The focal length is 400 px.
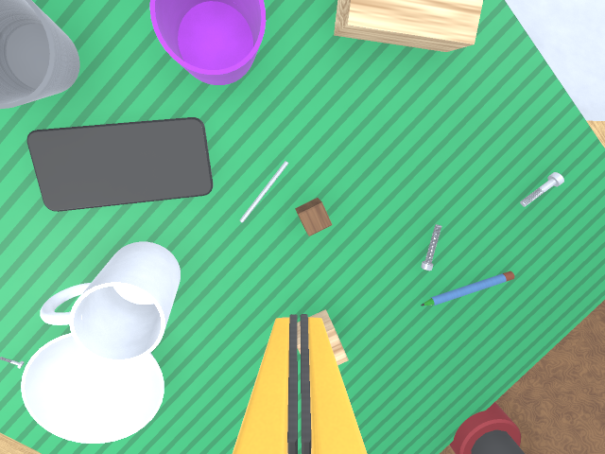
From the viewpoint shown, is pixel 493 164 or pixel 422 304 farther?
pixel 422 304

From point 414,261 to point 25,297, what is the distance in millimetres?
409

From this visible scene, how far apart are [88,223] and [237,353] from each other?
0.21 metres

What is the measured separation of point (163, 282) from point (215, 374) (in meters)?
0.16

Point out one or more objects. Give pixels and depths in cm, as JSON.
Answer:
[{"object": "mug", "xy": [211, 35], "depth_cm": 35.3}, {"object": "phone", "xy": [121, 163], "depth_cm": 36.6}, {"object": "cup", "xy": [33, 55], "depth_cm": 33.5}, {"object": "block", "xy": [313, 217], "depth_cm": 39.3}, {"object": "bolt", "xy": [431, 249], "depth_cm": 44.5}]

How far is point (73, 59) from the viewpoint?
0.32 metres

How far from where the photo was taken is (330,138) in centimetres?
40.0

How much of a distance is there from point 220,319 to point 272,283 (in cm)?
7.0

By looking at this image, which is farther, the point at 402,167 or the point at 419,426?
the point at 419,426

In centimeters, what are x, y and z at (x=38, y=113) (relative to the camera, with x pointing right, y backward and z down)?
(-23.4, -35.1, -10.1)

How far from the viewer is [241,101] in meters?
0.38

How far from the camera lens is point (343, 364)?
478 millimetres

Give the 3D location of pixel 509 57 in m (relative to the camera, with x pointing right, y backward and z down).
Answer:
(0.212, -0.408, -0.174)

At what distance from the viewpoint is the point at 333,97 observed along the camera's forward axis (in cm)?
39.0

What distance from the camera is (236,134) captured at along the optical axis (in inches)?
15.13

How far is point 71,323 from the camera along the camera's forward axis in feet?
1.00

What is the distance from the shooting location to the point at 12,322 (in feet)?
1.31

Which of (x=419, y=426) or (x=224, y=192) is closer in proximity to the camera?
(x=224, y=192)
